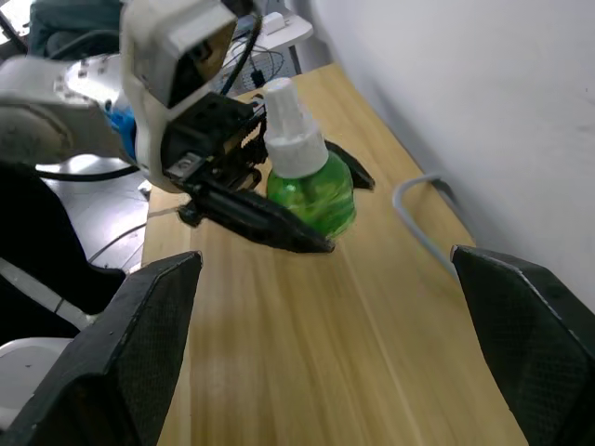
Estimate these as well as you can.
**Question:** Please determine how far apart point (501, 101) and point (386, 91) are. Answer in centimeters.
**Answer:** 19.8 cm

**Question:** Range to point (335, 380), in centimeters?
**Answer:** 24.9 cm

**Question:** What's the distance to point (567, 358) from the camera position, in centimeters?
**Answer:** 6.2 cm

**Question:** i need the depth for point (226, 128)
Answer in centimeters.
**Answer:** 19.2 cm

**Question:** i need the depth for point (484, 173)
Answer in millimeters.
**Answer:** 291 mm

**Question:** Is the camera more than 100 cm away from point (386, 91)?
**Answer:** no

